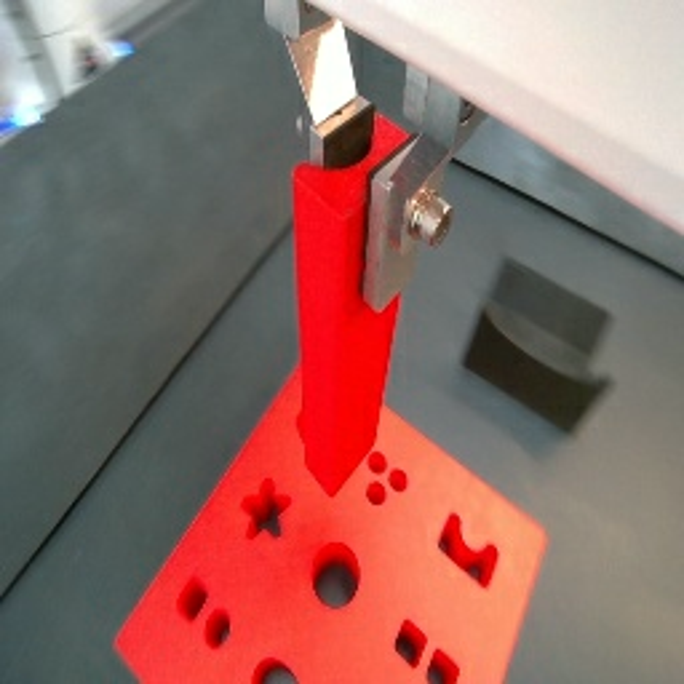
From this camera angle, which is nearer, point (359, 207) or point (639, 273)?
point (359, 207)

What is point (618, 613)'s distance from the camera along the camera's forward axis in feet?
1.124

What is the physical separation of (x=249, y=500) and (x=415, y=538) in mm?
132

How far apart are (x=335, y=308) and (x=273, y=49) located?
0.409m

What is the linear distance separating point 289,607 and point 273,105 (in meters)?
0.398

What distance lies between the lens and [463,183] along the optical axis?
575 millimetres

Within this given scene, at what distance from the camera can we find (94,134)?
34.5 centimetres

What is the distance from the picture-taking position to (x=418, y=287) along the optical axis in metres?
0.495

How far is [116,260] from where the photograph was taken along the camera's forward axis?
37.3cm

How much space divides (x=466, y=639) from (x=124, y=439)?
33.3cm

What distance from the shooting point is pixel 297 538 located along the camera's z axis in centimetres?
32.0

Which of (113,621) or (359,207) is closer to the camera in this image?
(359,207)

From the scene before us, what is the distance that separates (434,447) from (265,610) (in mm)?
163

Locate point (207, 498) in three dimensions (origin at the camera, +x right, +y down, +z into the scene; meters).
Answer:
(-0.117, 0.106, 0.385)

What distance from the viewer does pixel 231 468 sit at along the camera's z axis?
0.344 m

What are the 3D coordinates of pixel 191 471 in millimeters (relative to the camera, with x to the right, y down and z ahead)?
(-136, 90, 396)

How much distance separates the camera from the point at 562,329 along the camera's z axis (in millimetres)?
451

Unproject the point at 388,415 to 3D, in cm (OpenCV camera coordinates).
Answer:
(4.8, 4.6, 36.5)

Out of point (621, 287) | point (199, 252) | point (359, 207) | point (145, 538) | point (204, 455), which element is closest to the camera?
point (359, 207)

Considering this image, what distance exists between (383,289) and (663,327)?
0.484 meters

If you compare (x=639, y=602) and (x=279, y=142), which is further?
(x=279, y=142)

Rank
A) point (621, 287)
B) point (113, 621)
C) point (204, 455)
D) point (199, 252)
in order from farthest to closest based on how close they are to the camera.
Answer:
point (621, 287), point (199, 252), point (204, 455), point (113, 621)

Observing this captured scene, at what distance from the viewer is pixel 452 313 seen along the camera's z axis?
0.477 meters
